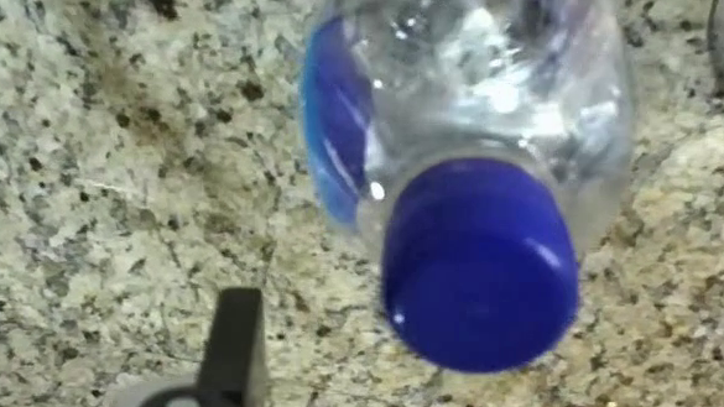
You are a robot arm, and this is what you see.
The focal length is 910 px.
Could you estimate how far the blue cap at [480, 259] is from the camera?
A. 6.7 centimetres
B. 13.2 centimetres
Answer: B
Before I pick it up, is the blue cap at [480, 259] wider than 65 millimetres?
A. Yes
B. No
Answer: B
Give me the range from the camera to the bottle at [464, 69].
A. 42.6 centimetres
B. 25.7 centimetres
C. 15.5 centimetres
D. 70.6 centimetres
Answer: C
